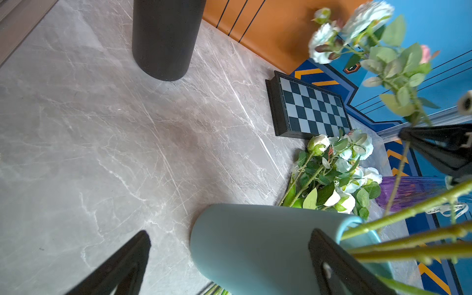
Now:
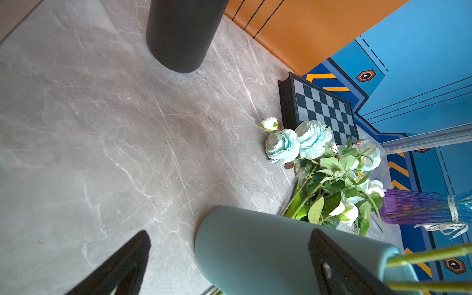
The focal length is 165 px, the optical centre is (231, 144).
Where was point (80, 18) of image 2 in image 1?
[69, 40]
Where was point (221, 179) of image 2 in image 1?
[213, 179]
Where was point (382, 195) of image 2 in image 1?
[379, 182]
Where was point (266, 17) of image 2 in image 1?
[248, 21]
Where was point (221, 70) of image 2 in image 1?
[207, 75]
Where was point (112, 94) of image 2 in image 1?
[103, 107]
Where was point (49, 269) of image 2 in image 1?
[50, 274]
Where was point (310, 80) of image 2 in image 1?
[298, 77]
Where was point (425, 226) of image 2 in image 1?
[425, 209]
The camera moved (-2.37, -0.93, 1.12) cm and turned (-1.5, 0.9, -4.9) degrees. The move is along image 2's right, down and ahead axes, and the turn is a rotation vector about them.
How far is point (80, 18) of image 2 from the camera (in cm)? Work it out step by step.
Same point in image 1: (69, 40)
Lens distortion: small, but non-square pixels can throw off triangulation
Estimated depth ≈ 23.6 cm
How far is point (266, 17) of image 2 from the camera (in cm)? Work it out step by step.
Same point in image 1: (248, 21)
Lens distortion: small, but non-square pixels can throw off triangulation
Estimated depth ≈ 41.5 cm
